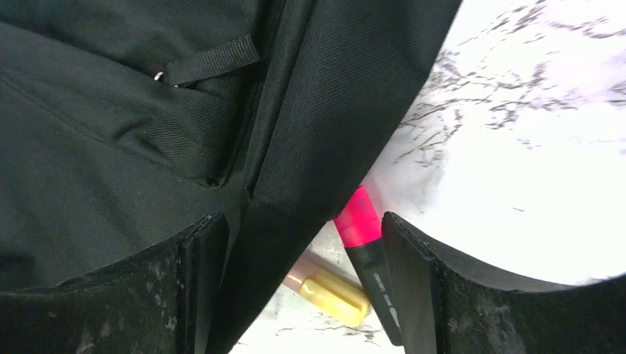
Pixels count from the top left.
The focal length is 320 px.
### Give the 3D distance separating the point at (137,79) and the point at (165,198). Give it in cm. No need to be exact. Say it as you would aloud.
seven centimetres

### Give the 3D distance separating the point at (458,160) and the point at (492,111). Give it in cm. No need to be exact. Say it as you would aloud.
three centimetres

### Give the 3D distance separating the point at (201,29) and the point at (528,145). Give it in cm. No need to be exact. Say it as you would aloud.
seventeen centimetres

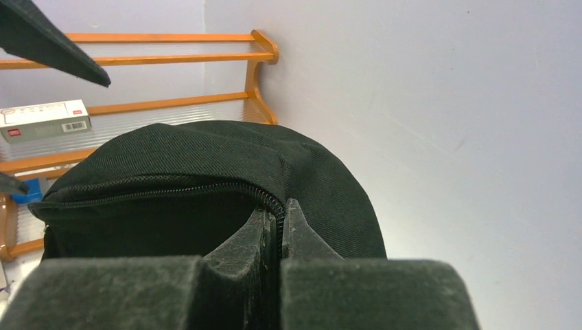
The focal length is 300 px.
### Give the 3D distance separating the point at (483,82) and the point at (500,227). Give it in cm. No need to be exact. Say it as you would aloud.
twenty centimetres

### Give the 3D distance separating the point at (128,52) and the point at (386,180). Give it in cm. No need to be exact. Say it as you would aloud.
fifty centimetres

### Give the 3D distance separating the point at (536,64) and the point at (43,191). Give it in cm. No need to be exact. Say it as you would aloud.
seventy-seven centimetres

